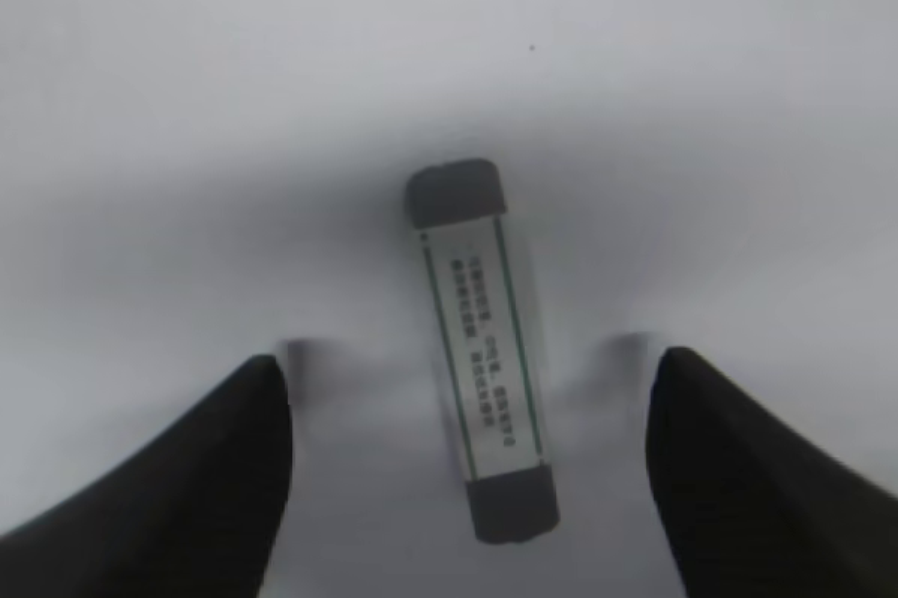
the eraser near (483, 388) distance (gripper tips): 5 mm
